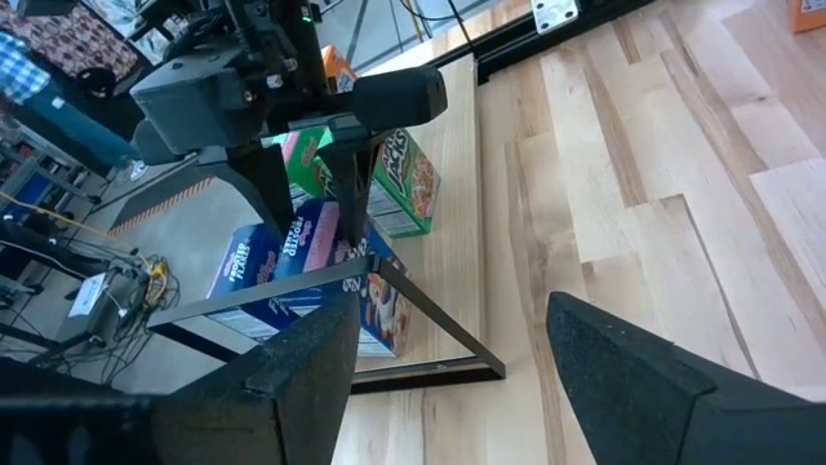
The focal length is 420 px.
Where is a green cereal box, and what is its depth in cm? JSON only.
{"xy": [405, 176], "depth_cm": 37.4}
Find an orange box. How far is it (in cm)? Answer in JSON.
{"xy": [804, 20], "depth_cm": 35.2}
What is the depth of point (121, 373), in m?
2.315
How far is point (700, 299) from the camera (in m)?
0.287
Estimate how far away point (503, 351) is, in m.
0.340
